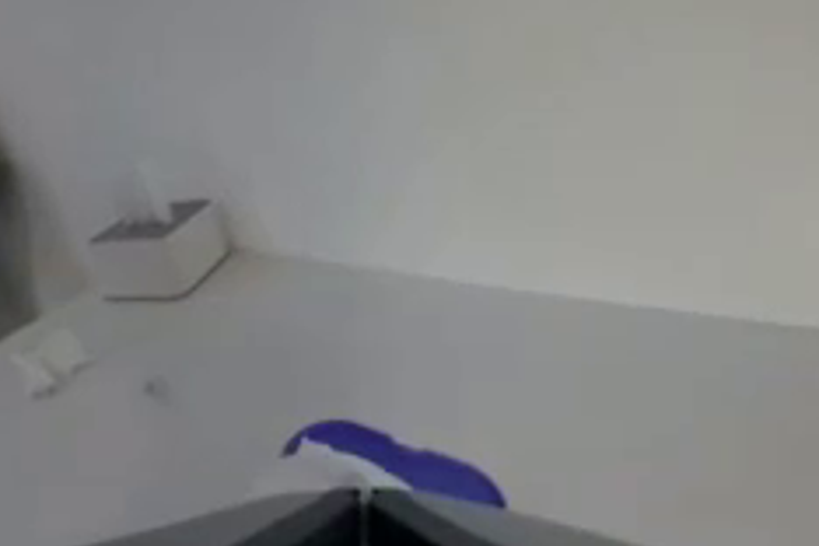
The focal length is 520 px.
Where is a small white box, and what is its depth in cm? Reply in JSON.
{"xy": [159, 243], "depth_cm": 52.7}
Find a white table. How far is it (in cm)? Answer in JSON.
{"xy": [712, 439], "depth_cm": 27.0}
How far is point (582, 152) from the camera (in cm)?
36.6
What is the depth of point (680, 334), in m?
0.353
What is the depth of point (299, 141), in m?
0.509
